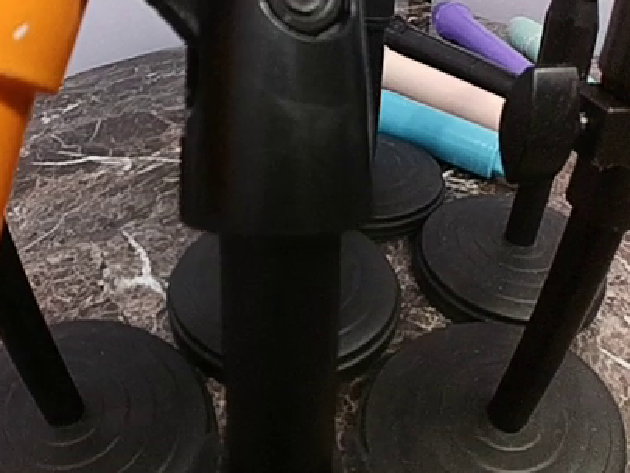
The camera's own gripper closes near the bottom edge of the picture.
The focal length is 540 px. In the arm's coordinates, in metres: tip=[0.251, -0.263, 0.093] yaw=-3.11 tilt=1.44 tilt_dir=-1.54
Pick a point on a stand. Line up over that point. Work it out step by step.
Stand: pixel (80, 428)
Going straight down, the gripper lands at: (281, 453)
Error right in the picture ≈ -0.074 m
Error up in the picture ≈ 0.047 m
Picture right, in the arm's axes = (cos(yaw), sin(yaw)) = (cos(-3.11), sin(-3.11)) = (-1.000, -0.032)
Picture up, in the arm's axes = (-sin(yaw), cos(yaw)) = (0.032, -1.000)
Move = error right × picture right + error up × picture up = -0.074 × (-1.000, -0.032) + 0.047 × (0.032, -1.000) = (0.076, -0.045) m
New position = tip + move = (0.251, -0.263) + (0.076, -0.045) = (0.327, -0.308) m
Length of the move = √(0.076² + (-0.045)²) = 0.088 m
Lined up to begin with (within 0.02 m)? 0.088 ≥ 0.02, so no
